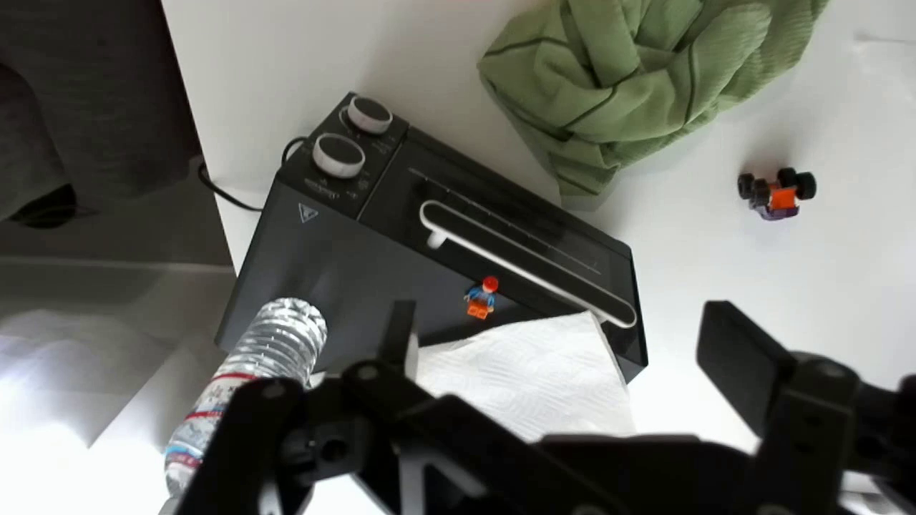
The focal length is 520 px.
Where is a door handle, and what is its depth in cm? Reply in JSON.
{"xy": [456, 227], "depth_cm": 40.7}
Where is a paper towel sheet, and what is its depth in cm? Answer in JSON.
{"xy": [532, 370], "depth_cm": 46.9}
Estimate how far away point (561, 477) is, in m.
0.075
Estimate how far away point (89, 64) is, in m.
0.905
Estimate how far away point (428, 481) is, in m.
0.097
